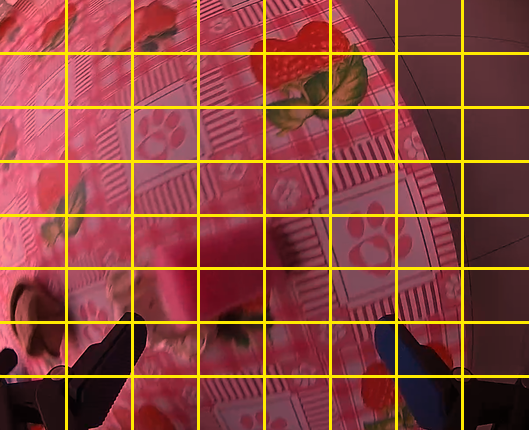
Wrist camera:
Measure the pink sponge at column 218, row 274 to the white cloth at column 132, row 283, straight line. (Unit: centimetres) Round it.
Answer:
5 centimeters
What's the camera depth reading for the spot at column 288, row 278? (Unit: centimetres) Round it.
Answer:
18 centimeters
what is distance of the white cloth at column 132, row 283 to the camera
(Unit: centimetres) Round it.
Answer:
14 centimeters
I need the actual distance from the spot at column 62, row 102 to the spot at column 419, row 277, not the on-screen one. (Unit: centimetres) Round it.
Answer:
36 centimeters
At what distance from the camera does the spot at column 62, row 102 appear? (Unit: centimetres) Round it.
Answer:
22 centimeters
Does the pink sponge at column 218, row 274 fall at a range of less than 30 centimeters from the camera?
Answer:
yes
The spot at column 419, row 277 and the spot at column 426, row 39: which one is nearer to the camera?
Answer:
the spot at column 419, row 277
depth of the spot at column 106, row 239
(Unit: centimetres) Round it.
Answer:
20 centimeters
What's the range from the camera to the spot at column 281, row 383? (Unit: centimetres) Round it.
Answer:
18 centimeters
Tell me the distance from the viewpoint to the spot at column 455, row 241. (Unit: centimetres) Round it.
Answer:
68 centimeters
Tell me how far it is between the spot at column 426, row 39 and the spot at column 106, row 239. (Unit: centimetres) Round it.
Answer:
107 centimeters
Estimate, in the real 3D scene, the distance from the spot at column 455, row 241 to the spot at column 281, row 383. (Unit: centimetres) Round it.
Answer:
75 centimeters
